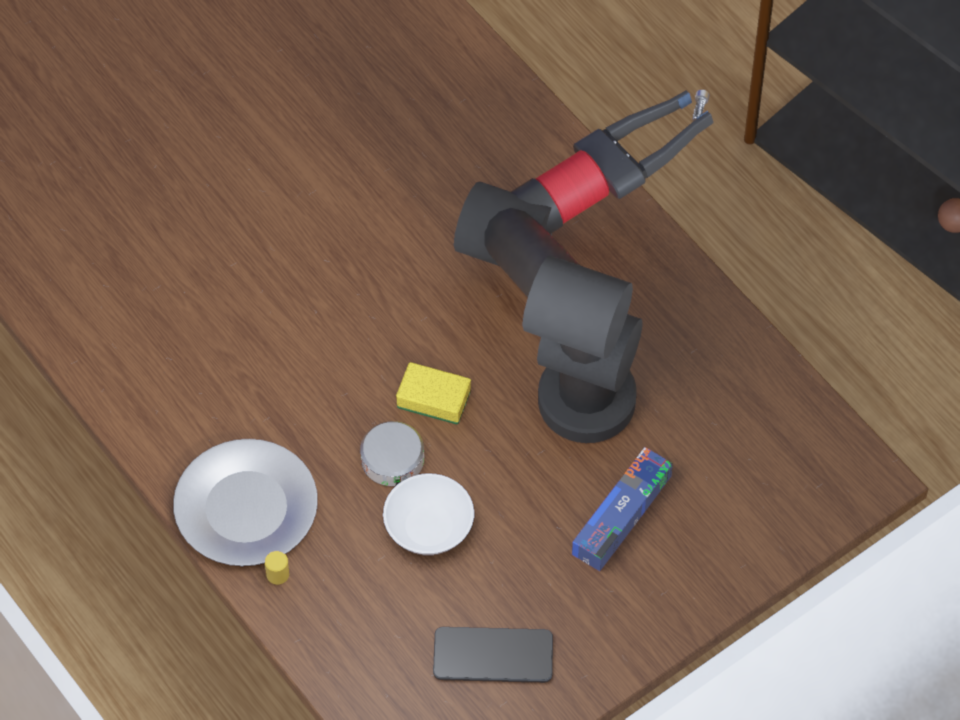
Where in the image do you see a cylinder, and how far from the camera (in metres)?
[277, 567], 4.051 metres

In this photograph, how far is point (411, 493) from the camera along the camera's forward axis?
4133mm

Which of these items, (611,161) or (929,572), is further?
(611,161)

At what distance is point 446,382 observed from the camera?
4.203 metres

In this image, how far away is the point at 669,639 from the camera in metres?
4.040

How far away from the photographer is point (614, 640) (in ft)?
13.252

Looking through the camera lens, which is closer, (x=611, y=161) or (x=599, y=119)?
(x=611, y=161)

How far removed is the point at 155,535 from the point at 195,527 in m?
0.797

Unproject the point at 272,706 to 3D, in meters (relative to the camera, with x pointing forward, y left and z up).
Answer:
(4.743, 0.317, -0.529)

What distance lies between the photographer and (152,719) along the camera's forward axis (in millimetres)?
4732

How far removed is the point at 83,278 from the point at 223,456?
0.360 meters

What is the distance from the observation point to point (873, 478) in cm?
416.3

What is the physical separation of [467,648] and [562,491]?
26.8 centimetres

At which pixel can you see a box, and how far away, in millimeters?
(622, 509), 4098 millimeters

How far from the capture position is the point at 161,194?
14.451 ft

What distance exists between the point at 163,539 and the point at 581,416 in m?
0.982

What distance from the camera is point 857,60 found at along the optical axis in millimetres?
5020

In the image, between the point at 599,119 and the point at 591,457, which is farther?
the point at 599,119

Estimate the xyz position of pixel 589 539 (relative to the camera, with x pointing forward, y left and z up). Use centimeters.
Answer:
(407.5, -14.4, -23.5)
